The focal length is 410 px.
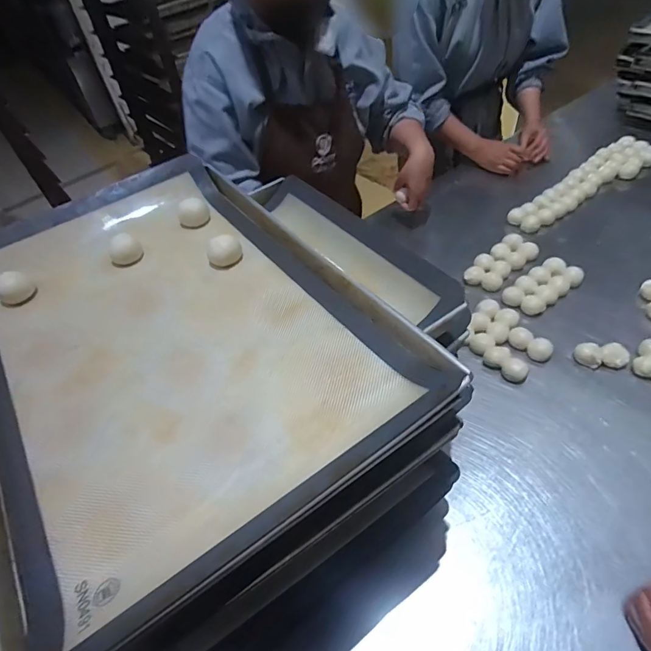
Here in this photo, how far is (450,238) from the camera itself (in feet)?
3.577

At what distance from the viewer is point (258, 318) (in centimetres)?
47.2

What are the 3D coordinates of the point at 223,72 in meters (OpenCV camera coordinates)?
(-0.202, -0.489, 0.853)

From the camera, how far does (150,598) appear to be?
0.837 feet

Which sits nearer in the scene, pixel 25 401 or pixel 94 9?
pixel 25 401

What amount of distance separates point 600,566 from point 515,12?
1300 millimetres

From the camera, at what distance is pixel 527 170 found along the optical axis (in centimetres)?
123.4

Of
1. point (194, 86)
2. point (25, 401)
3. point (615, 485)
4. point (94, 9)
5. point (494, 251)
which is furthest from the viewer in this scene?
point (94, 9)

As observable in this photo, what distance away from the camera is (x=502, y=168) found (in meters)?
1.233

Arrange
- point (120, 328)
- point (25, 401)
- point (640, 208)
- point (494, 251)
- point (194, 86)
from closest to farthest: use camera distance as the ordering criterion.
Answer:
1. point (25, 401)
2. point (120, 328)
3. point (194, 86)
4. point (494, 251)
5. point (640, 208)

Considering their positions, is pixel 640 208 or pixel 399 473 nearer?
pixel 399 473

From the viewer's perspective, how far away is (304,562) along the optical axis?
15.60 inches

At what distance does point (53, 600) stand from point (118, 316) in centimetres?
29.1

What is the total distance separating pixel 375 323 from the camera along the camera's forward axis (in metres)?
0.436

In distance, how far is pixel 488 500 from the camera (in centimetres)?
61.3

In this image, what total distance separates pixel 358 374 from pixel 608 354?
1.908ft

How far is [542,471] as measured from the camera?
63.8 cm

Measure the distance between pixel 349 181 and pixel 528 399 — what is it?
0.675 meters

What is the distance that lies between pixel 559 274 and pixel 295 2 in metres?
0.723

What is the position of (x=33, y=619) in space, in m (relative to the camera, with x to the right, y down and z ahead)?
(-0.204, 0.206, 0.266)

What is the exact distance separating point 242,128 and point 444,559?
87.5 centimetres

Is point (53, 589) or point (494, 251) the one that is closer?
point (53, 589)

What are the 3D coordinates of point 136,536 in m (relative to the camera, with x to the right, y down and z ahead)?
(-0.147, 0.164, 0.304)
